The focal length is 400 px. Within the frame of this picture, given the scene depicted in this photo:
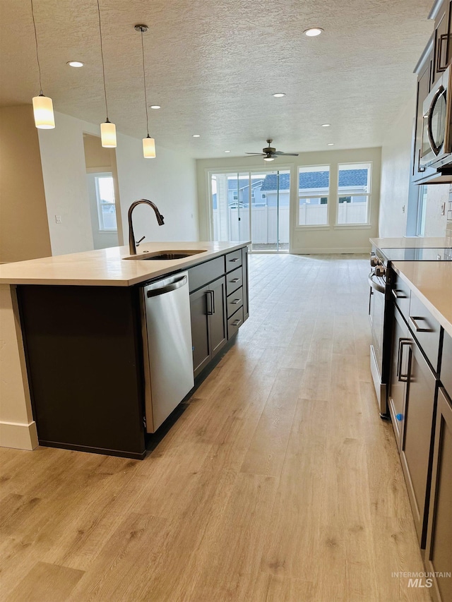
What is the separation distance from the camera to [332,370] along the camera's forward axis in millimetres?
2971

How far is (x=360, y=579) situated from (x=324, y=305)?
12.6 feet

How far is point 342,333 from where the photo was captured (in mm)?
3830

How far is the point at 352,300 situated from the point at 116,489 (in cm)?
409

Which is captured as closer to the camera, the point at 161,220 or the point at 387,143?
the point at 161,220

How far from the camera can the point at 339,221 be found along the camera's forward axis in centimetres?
1041

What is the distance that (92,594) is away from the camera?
1.25 metres

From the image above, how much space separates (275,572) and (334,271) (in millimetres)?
6659

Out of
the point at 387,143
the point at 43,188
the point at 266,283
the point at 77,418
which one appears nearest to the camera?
the point at 77,418

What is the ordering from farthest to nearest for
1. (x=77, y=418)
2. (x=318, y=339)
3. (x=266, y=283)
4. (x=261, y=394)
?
1. (x=266, y=283)
2. (x=318, y=339)
3. (x=261, y=394)
4. (x=77, y=418)

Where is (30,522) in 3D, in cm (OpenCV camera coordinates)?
(-77, 87, 156)

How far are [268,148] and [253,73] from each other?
3593 millimetres

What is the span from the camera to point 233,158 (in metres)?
10.8

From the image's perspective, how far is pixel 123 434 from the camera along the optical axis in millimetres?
1963

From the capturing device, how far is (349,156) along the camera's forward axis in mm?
9984

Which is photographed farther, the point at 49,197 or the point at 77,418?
the point at 49,197

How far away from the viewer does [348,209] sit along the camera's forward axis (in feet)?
33.7

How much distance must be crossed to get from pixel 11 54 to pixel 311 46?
273 cm

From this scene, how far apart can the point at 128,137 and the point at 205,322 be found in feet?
19.0

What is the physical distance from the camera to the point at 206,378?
2936 millimetres

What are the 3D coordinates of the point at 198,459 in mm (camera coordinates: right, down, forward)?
(-136, 773, 1949)

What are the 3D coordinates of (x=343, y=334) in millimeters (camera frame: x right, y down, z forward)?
(1117, 322, 3789)

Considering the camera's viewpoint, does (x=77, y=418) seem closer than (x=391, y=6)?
Yes
